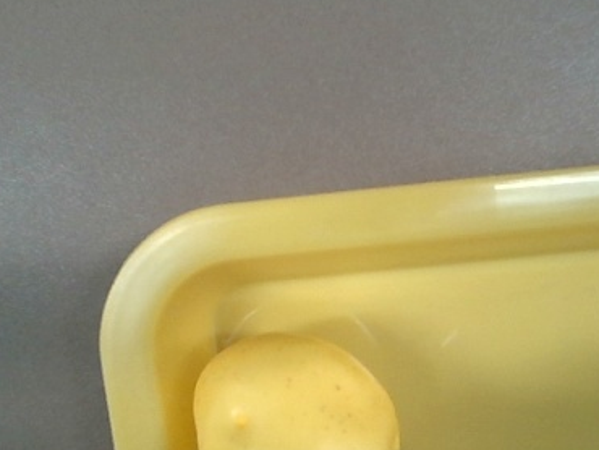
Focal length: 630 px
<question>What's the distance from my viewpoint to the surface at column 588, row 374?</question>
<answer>18.2 cm or so.</answer>
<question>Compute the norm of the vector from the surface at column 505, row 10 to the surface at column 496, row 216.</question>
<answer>Best guess: 6.3 cm.</answer>
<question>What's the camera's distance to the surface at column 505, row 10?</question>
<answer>18.5 cm, roughly.</answer>
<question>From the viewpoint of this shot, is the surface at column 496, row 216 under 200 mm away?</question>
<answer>yep</answer>
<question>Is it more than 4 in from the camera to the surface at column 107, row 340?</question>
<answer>yep</answer>
